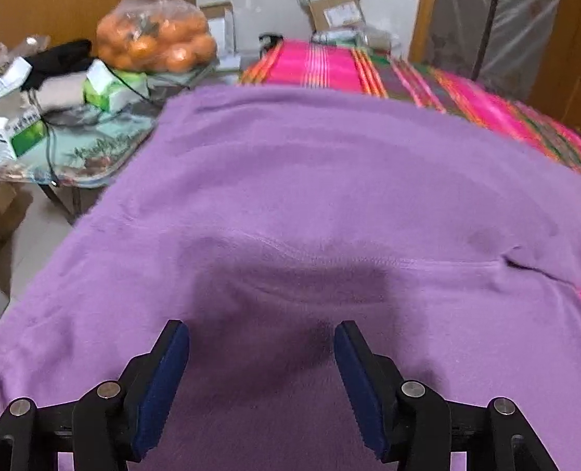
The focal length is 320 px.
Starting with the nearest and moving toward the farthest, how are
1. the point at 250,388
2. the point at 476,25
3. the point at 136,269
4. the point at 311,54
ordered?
the point at 250,388, the point at 136,269, the point at 311,54, the point at 476,25

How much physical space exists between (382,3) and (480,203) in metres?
1.269

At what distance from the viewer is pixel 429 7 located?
0.985m

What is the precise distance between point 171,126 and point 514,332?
27.2 centimetres

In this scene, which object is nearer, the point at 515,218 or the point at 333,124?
the point at 515,218

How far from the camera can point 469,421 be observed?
66 millimetres

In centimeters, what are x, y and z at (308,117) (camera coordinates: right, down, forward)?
(1.6, -9.8, 25.3)

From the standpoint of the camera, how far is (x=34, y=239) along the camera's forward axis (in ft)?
3.241

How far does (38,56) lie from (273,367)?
0.818m

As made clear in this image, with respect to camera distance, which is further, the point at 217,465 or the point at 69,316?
the point at 69,316

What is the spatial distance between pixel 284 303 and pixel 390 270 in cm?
5.8

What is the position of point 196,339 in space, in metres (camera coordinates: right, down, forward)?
(-0.038, 0.043, 0.122)

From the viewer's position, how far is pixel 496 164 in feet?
0.814

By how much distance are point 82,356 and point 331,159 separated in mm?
190

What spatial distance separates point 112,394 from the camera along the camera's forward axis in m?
0.067

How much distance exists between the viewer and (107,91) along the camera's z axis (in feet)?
1.650

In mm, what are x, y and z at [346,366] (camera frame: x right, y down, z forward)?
(19, 43, 99)

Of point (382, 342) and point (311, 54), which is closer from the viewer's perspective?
point (382, 342)

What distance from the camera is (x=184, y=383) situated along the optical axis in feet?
0.364

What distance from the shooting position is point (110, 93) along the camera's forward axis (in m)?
0.505

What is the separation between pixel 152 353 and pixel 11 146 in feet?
1.923

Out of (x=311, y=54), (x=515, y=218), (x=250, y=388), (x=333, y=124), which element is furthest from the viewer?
(x=311, y=54)

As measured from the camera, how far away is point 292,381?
0.117 metres
